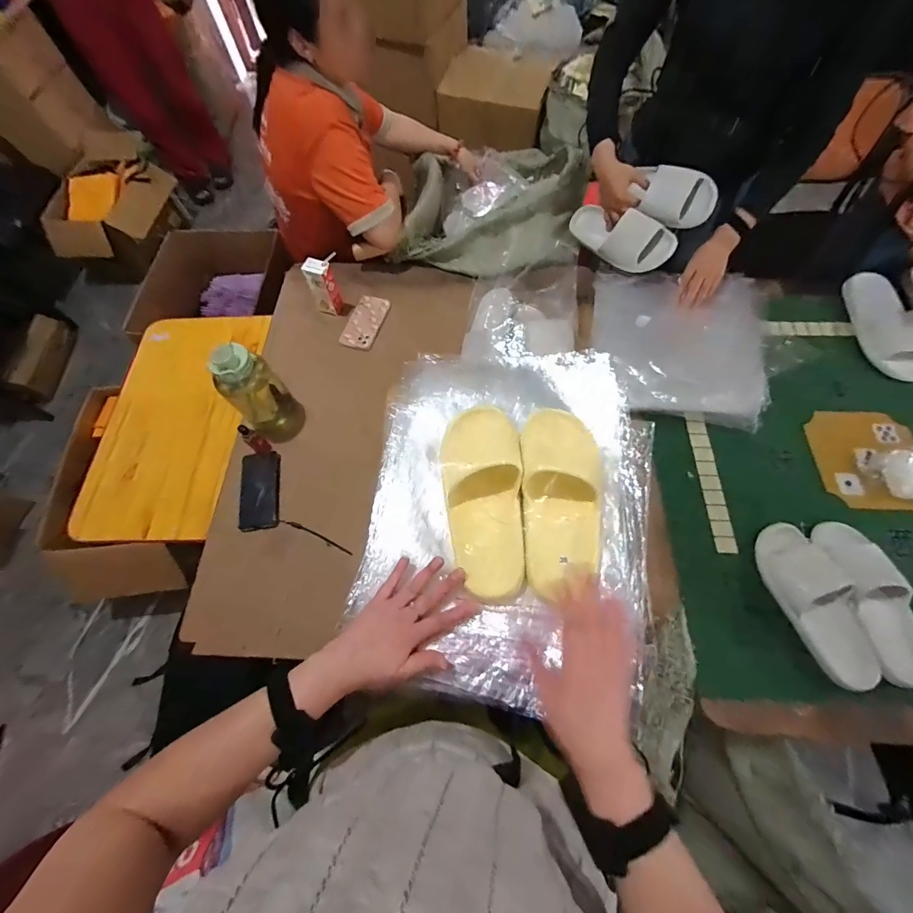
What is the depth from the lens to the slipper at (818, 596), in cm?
69.4
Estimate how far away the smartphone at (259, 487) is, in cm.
83.7
